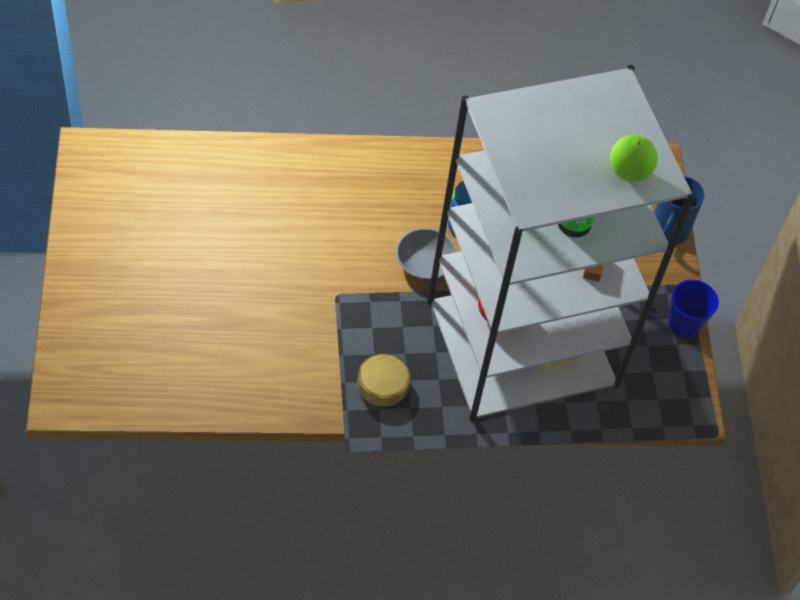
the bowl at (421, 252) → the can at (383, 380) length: 0.29 m.
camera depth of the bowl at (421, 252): 2.73 m.
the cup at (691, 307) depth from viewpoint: 2.70 m.
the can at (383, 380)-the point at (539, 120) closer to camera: The point at (539, 120).
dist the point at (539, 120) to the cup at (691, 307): 0.63 m.
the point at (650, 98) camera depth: 3.83 m.
